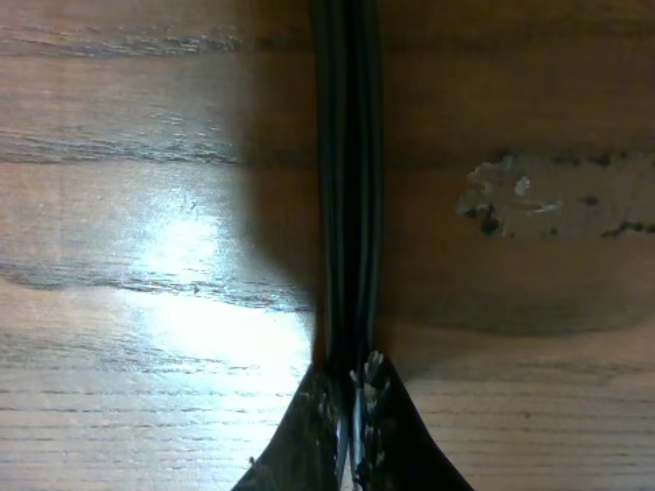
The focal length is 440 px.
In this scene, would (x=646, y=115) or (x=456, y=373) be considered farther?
(x=456, y=373)

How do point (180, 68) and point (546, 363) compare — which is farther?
point (546, 363)

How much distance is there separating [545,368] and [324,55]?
80 mm

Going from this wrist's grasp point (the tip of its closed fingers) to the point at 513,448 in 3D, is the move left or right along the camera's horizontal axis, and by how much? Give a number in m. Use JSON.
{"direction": "right", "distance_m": 0.044}

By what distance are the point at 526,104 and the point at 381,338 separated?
5.2 centimetres

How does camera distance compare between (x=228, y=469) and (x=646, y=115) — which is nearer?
(x=646, y=115)

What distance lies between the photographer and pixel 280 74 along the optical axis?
69 millimetres

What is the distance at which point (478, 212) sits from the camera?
0.258 feet

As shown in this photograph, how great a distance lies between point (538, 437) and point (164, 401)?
9.0 centimetres

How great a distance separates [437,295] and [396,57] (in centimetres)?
4.5

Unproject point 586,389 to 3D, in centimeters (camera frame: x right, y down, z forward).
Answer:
(5.9, 3.3, 9.8)

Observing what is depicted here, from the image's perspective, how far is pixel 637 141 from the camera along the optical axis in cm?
7.2

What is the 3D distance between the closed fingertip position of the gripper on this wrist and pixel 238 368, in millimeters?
23

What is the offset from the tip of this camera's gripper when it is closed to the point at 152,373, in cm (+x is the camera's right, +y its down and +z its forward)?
(-4.1, -0.6, 0.4)

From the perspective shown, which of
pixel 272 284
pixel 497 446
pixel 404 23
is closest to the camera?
pixel 404 23

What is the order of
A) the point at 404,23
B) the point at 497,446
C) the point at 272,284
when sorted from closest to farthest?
the point at 404,23 → the point at 272,284 → the point at 497,446

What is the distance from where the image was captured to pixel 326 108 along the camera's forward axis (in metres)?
0.069

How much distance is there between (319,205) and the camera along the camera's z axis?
0.255 feet

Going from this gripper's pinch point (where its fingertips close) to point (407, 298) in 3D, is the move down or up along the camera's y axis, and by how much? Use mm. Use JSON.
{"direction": "up", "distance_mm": 24}

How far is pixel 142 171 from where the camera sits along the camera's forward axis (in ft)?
0.253

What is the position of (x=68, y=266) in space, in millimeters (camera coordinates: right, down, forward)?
(-50, 4, 87)

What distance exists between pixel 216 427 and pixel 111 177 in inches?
2.52

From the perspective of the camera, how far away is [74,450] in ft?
0.370

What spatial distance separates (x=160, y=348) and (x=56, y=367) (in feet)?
0.082

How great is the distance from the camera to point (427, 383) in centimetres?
9.9

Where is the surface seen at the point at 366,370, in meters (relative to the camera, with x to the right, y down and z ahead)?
(0.008, 0.026, 0.092)

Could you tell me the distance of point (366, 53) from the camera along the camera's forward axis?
0.216ft
